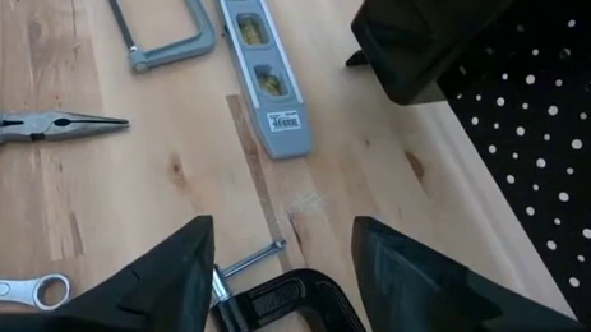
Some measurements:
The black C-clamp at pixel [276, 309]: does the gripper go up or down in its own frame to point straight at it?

down

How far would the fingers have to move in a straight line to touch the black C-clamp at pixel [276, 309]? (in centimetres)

15.0 centimeters

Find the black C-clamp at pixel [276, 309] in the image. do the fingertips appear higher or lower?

higher

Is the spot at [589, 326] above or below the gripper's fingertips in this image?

below

